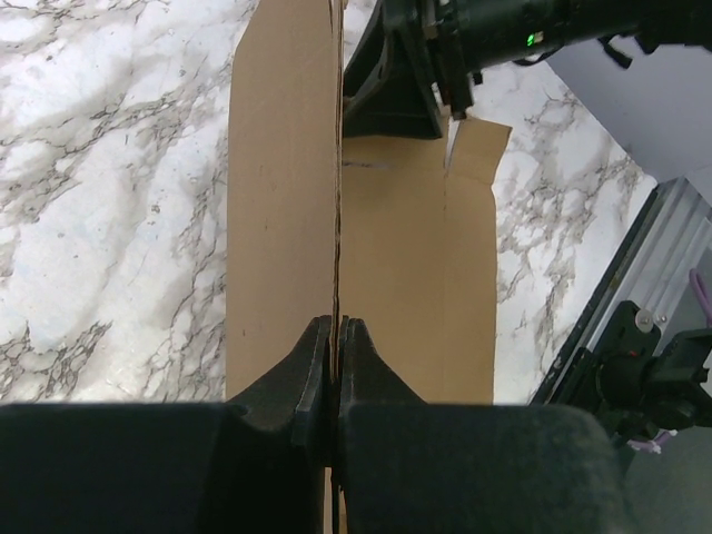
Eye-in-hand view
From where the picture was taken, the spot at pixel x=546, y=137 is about 53.5 centimetres away.
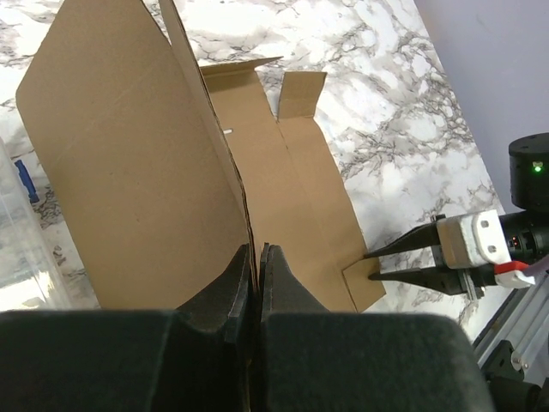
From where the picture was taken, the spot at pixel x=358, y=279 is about 41.8 centimetres away.
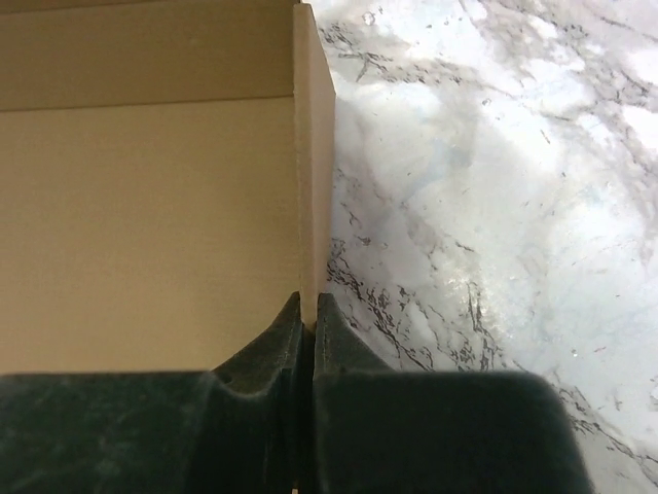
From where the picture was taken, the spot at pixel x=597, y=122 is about 16.6 centimetres away.
